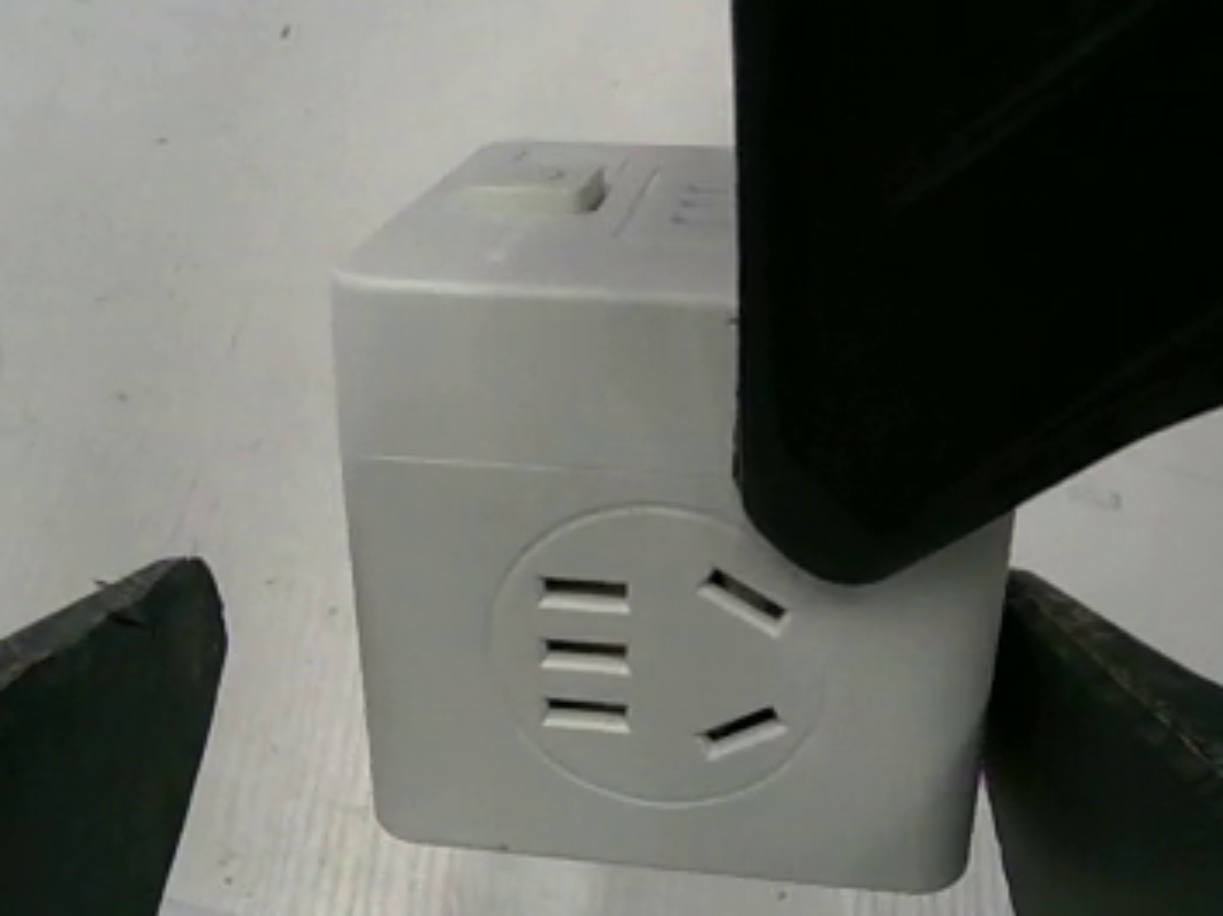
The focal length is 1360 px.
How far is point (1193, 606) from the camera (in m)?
0.345
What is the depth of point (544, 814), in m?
0.129
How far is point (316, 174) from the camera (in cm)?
38.5
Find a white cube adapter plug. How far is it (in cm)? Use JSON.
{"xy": [609, 675], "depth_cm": 12.1}
